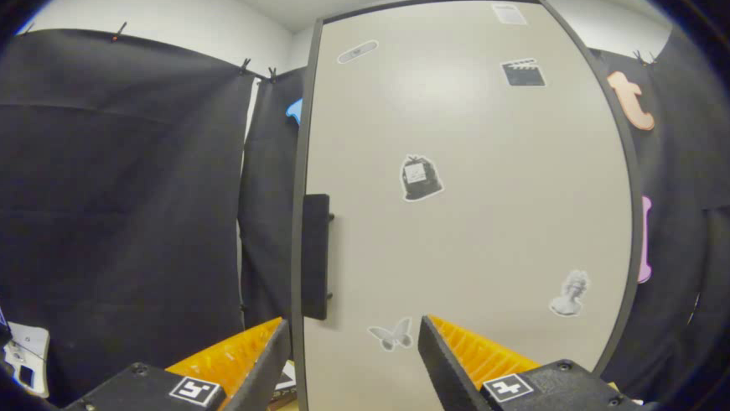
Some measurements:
Of the bust at (570, 293) and the butterfly at (390, 338), is the latter farther from the camera?
Answer: Yes
Compute the depth of the point at (308, 189) in camera coordinates. No need to be exact.
Answer: 13 inches
is the camera less than 12 inches away from the point at (139, 103)
Answer: No
What distance is the point at (510, 62) from the camera at? No need to be exact.
Answer: 9 inches
Pick the farther one: the point at (288, 210) or the point at (438, 23).
Answer: The point at (288, 210)
Tell me the distance between the butterfly at (390, 338) and the bust at (570, 293). No need to be exact.
Answer: 8 inches
depth of the point at (216, 392)
No need to be exact.
Answer: 2 inches
